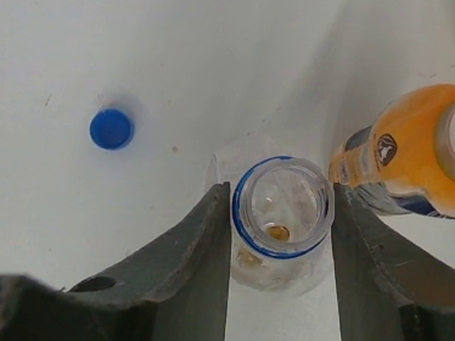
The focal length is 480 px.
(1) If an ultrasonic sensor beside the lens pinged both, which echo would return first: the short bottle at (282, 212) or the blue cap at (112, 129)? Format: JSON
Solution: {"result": "the short bottle"}
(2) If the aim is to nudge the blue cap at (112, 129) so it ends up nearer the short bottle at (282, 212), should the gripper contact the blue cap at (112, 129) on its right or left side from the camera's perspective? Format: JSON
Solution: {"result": "left"}
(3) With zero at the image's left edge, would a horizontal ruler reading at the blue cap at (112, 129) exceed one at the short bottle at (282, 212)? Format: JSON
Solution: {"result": "no"}
